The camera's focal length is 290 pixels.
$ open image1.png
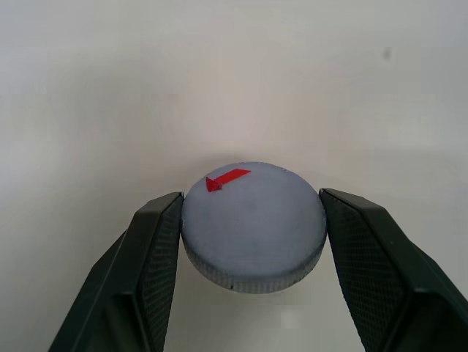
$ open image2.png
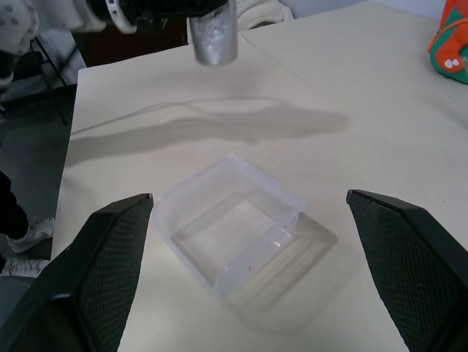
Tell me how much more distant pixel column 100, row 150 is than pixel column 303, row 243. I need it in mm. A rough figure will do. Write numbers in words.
One hundred forty-five millimetres.
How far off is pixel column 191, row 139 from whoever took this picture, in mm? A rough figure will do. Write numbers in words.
Four hundred ten millimetres.
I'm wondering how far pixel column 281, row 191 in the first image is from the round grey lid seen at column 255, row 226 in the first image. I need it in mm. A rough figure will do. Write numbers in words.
Sixteen millimetres.
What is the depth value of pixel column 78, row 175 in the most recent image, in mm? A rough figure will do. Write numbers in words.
Three hundred eighty-two millimetres.
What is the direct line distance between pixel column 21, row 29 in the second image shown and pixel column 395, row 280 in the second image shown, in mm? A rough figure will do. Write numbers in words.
Three hundred fifty millimetres.
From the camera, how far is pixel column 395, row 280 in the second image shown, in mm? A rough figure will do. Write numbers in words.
Seventy-four millimetres.
